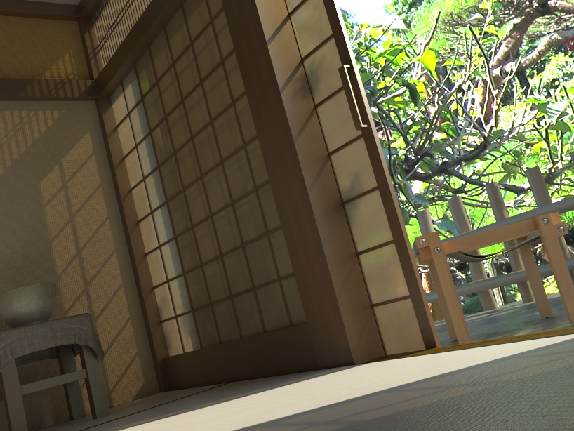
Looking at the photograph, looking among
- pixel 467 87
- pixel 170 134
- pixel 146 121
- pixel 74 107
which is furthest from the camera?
pixel 467 87

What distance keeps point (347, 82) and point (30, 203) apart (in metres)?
2.54

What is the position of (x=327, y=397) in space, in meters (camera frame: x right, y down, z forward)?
(0.12, 0.56, 1.92)

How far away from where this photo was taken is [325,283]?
2.83 m

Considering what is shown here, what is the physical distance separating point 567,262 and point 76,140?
3.78 metres

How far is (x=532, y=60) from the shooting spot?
8.09 meters

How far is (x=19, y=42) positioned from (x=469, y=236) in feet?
11.4

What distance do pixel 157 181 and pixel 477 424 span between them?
3.43m

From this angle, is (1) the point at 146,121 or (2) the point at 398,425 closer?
(2) the point at 398,425

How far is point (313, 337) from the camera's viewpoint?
295 centimetres

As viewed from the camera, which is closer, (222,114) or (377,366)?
(377,366)

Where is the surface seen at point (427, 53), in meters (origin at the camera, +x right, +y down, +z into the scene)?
(1.97, -2.27, 8.75)

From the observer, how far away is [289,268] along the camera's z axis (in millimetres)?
3187

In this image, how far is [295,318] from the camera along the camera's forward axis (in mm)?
3192

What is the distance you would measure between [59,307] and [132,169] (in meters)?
1.11

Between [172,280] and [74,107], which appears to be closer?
[172,280]

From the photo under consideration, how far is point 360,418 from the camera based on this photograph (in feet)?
4.76

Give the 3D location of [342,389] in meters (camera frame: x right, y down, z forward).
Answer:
(0.18, 0.56, 2.00)

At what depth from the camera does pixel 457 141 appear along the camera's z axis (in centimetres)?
853

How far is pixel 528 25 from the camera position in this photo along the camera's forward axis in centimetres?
811

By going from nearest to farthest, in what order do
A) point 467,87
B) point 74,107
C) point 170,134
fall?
1. point 170,134
2. point 74,107
3. point 467,87

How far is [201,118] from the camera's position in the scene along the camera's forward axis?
371 centimetres

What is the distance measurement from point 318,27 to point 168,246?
192cm
